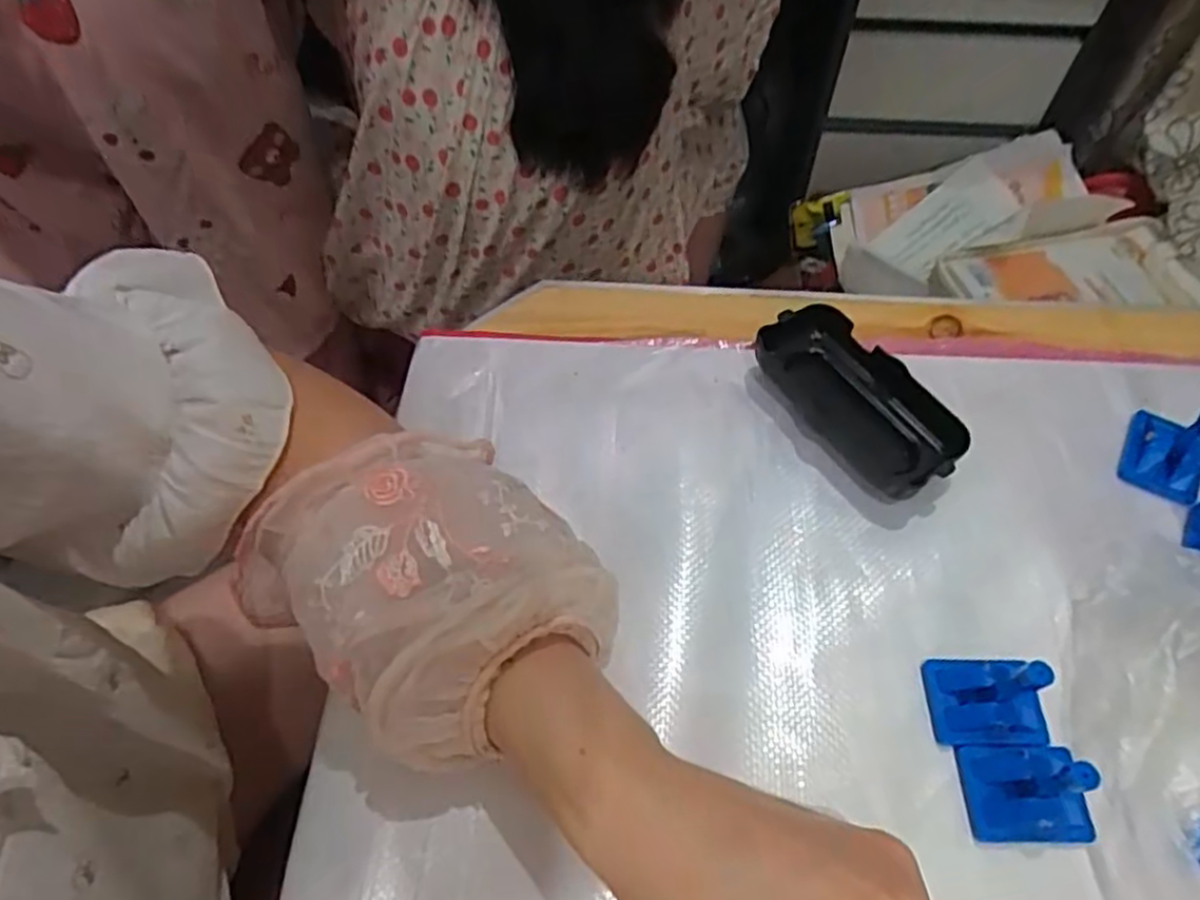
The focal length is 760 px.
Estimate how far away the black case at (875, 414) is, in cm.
38.1
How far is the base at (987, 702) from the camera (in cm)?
29.7
